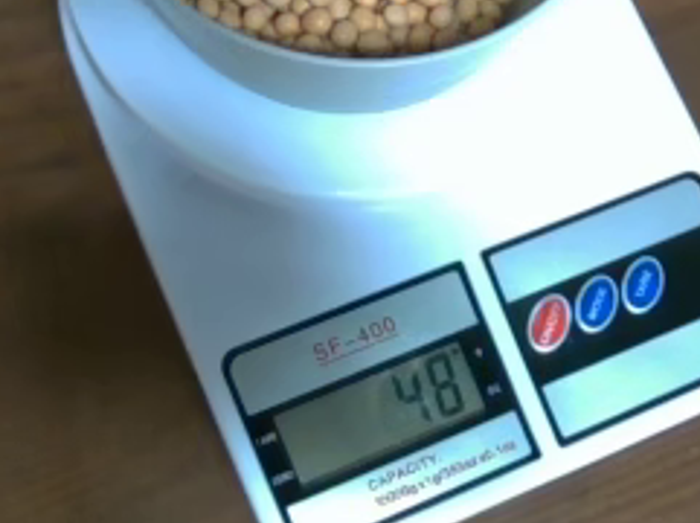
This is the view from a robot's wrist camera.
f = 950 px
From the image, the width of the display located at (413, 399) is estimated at 0.8 in.
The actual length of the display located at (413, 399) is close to 2.1 in.
